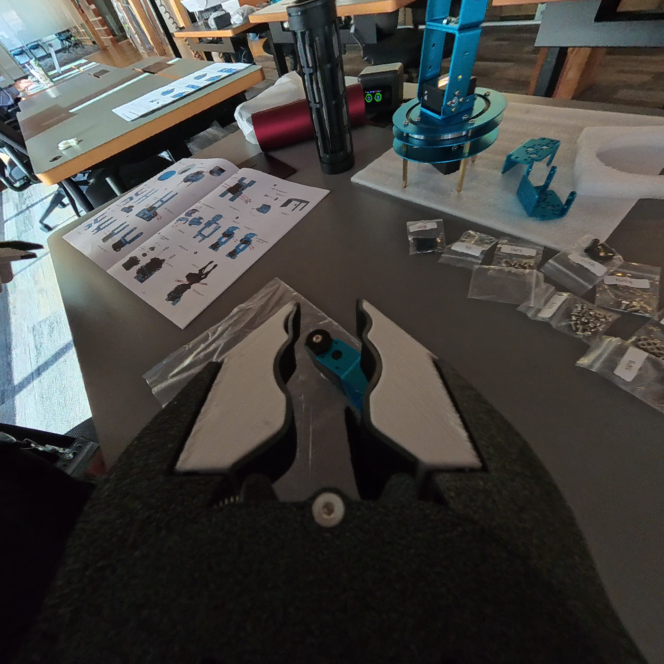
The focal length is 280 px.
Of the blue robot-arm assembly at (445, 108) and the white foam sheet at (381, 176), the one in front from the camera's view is the blue robot-arm assembly.
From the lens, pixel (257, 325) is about 0.299 m away.
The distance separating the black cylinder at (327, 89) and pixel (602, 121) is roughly 0.367 m.
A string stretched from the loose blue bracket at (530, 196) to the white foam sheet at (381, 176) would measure 0.195 m.
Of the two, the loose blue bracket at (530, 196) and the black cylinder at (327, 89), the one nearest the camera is the loose blue bracket.
